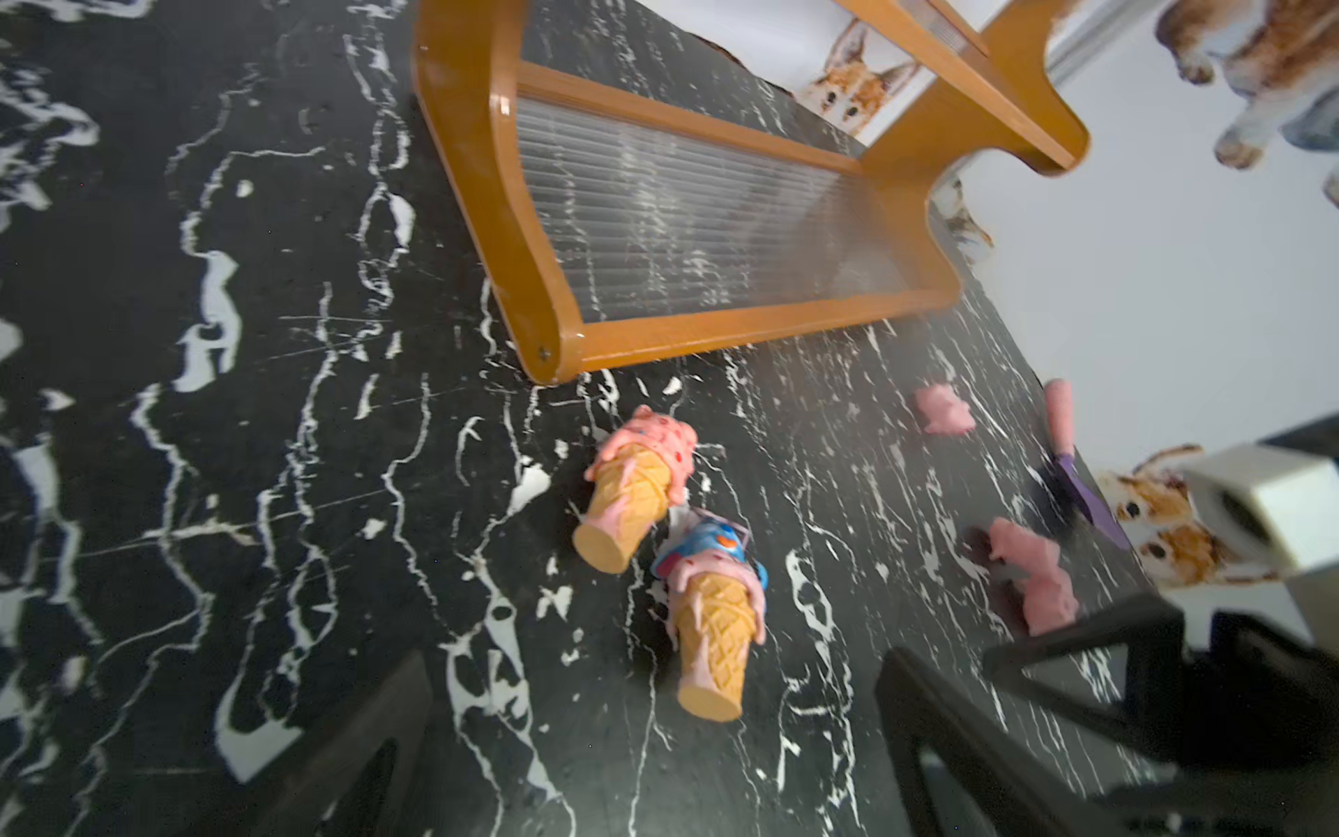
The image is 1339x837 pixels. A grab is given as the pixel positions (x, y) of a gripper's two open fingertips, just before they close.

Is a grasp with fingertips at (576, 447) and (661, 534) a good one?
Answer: Yes

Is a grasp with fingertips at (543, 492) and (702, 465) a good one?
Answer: Yes

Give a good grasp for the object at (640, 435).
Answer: [[577, 432], [669, 537]]

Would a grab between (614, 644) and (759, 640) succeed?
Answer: Yes

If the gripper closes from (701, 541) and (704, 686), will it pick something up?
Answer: No

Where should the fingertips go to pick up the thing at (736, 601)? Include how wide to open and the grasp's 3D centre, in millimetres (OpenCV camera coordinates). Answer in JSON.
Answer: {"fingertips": [[699, 503], [706, 742]], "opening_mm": 87, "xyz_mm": [20, 79, 196]}

